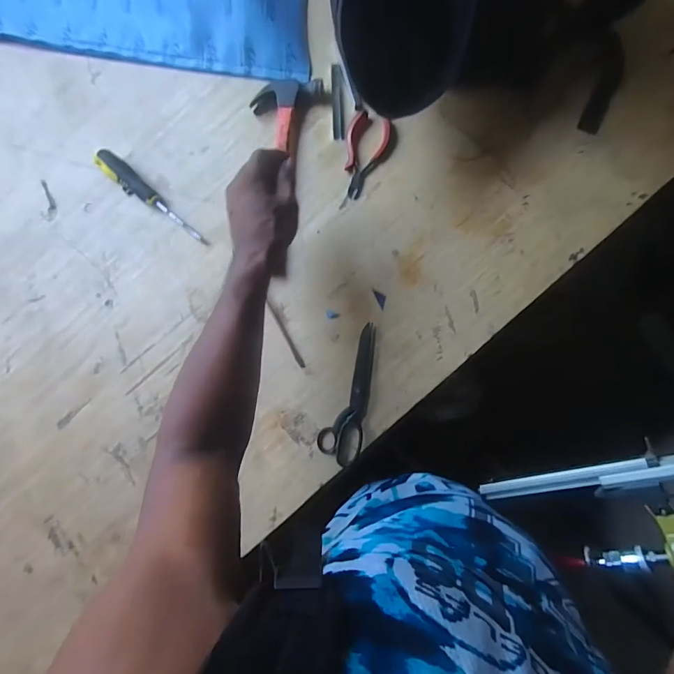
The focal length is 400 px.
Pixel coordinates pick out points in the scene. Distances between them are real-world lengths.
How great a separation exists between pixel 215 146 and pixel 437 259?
14.27 inches

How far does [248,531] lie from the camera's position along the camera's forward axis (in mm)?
553

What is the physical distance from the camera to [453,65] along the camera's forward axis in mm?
437

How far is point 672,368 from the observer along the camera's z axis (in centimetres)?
124.2

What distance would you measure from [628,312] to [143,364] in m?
1.437

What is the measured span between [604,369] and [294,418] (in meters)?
1.267

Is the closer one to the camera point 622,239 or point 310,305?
point 310,305

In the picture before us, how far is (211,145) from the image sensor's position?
0.586 m

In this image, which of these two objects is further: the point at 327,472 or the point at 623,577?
the point at 623,577

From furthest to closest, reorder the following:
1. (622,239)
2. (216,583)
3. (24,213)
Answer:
(622,239) → (24,213) → (216,583)

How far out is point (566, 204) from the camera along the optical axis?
1.779 feet

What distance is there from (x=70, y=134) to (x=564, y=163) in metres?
0.716

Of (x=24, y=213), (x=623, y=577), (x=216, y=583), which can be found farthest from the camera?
(x=623, y=577)

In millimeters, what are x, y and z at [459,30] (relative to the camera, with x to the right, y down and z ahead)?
(130, -325, 423)

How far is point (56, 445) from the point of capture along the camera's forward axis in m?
0.592

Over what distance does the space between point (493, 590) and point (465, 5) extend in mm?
544

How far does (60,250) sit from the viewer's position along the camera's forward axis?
0.598 metres

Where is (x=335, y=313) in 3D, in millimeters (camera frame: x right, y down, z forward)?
(-2, -33, 555)

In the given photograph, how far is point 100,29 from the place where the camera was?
60.4 centimetres

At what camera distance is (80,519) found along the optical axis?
0.580 m

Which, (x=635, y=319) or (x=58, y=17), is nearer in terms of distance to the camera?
(x=58, y=17)

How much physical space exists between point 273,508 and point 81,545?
0.288 metres

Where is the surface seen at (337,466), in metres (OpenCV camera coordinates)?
(0.000, 0.177, 0.544)
